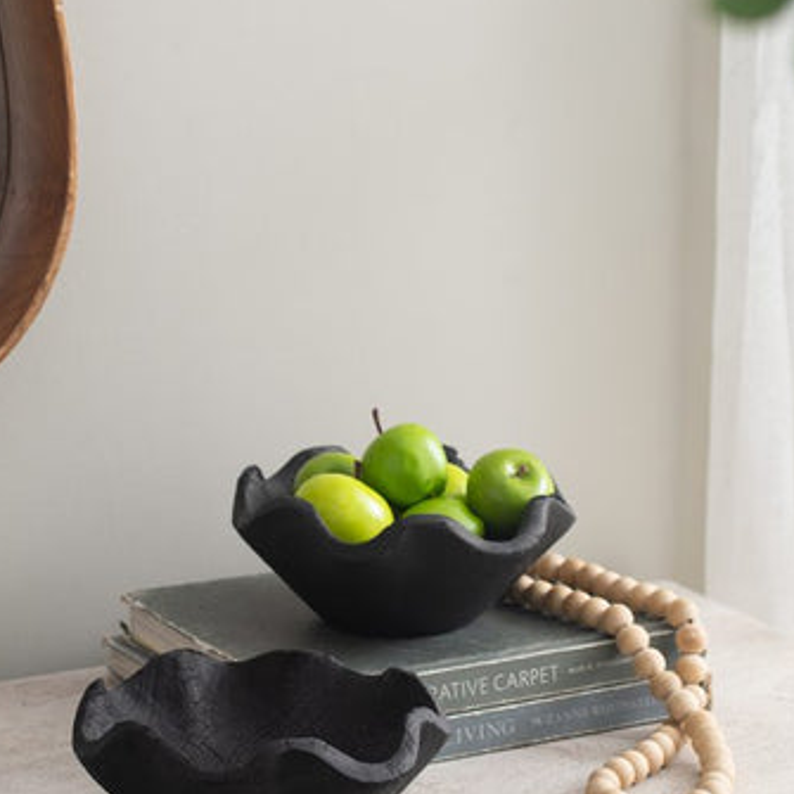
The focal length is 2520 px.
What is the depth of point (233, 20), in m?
1.843
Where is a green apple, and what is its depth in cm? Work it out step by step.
Position in the image: (347, 506)
Endpoints: (302, 484), (385, 527)
Size in the image = sqrt((385 - 302)**2 + (527 - 484)**2) = 93 px
Real size ~ 6.2 cm
Depth = focal length * real size / size in the image = 2520 * 6.2 / 93 = 168.0 cm
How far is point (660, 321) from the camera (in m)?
2.041
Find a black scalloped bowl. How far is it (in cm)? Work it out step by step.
Position in the image: (259, 754)
Endpoints: (79, 754), (444, 740)
Size in the image = sqrt((444 - 79)**2 + (754 - 740)**2) = 365 px
Real size ~ 21.3 cm
Depth = focal length * real size / size in the image = 2520 * 21.3 / 365 = 147.1 cm
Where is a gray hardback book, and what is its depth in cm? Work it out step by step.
Position in the image: (439, 662)
Endpoints: (126, 605), (671, 657)
Size in the image = sqrt((671 - 126)**2 + (657 - 605)**2) = 547 px
Real size ~ 36.4 cm
Depth = focal length * real size / size in the image = 2520 * 36.4 / 547 = 167.7 cm
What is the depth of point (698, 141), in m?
2.013
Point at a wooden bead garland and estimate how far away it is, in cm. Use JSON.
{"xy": [664, 683], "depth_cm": 165.4}
